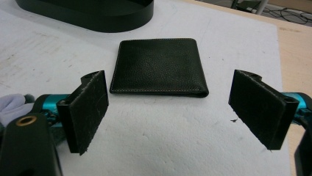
How wide is the black grained-leather wallet at (x=158, y=66), so I know how far to open the claw? A rough figure will do.
=> 11 centimeters
From the camera, how far is the black grained-leather wallet at (x=158, y=66)? A rough figure will do.
=> 20 centimeters
